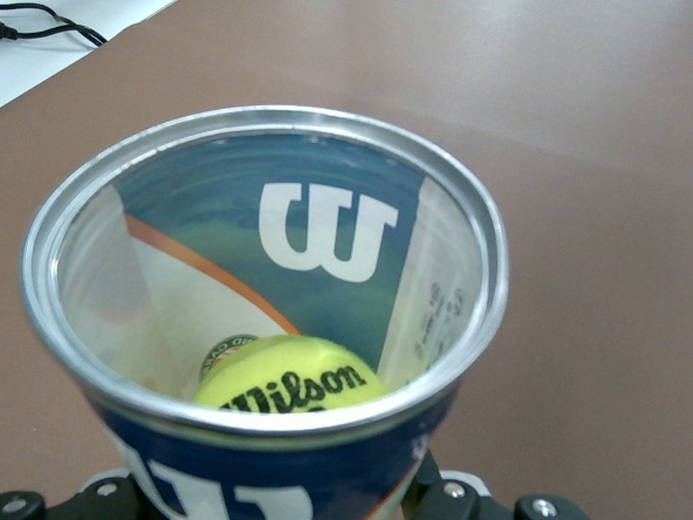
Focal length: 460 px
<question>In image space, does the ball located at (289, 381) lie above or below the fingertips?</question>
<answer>Above</answer>
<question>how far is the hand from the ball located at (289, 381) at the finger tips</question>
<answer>Approx. 4.1 centimetres</answer>
